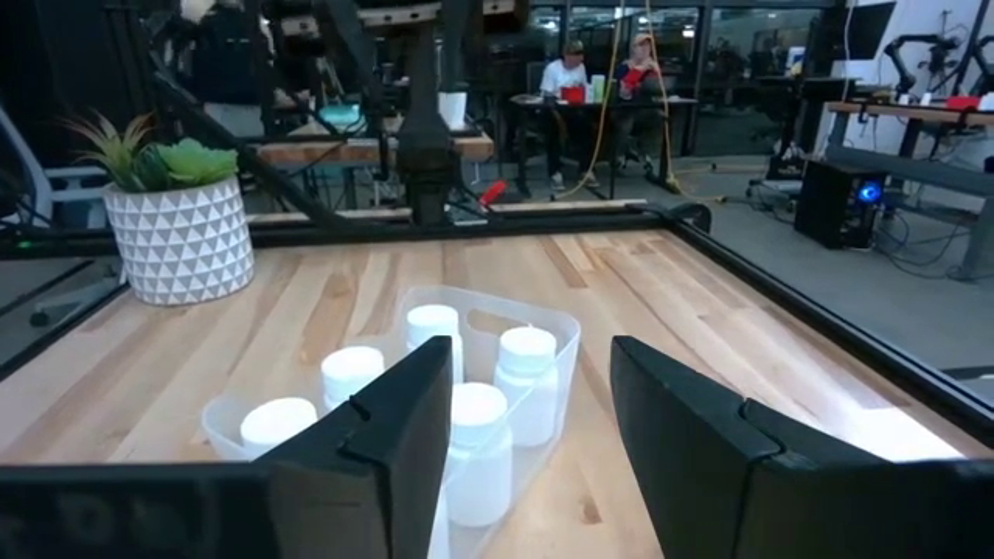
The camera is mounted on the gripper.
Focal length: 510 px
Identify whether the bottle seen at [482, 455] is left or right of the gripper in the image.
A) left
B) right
A)

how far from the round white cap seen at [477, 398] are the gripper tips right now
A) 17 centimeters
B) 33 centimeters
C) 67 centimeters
A)

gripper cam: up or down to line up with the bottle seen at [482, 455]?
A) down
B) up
A)

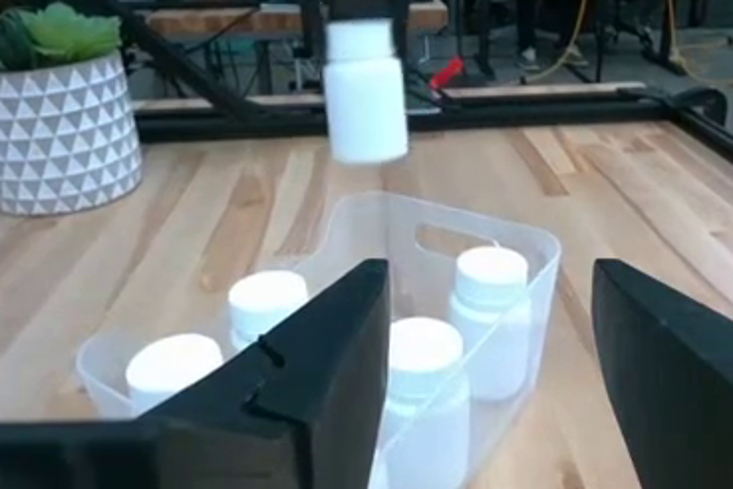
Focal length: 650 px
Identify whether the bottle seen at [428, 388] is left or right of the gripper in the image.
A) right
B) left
B)

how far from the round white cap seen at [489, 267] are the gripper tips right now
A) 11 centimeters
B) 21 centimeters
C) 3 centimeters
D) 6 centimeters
B)

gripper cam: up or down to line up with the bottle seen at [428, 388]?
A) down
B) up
A)

